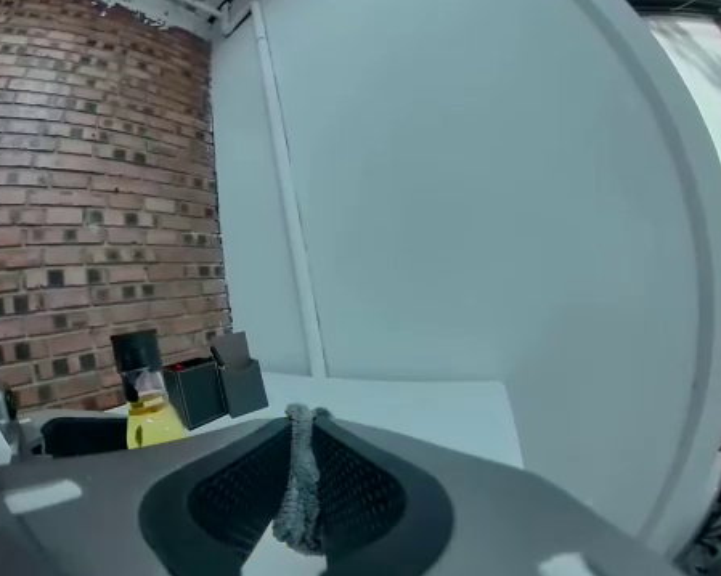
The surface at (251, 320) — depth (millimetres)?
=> 747 millimetres.
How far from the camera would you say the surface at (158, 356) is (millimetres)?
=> 124 millimetres.
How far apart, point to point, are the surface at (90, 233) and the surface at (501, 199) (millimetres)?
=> 984 millimetres.
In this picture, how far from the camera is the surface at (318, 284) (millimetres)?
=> 616 millimetres.
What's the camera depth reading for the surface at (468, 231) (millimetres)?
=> 447 millimetres.
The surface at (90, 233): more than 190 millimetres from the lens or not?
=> Yep.
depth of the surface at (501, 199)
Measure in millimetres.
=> 413 millimetres.
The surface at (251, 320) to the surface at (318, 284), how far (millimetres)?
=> 311 millimetres.
